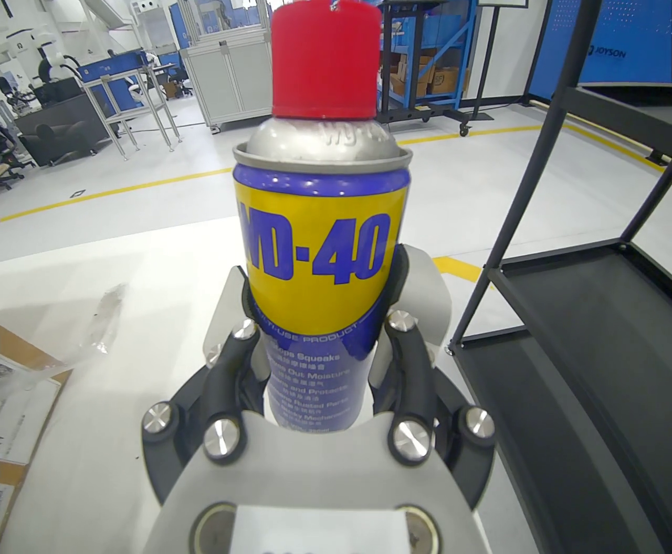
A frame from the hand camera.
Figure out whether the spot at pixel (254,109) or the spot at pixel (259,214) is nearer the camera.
spot at pixel (259,214)
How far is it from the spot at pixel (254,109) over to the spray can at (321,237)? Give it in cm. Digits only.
381.4
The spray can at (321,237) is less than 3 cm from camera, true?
No.
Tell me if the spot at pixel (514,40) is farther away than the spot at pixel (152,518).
Yes.
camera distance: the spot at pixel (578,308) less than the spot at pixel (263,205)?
No.
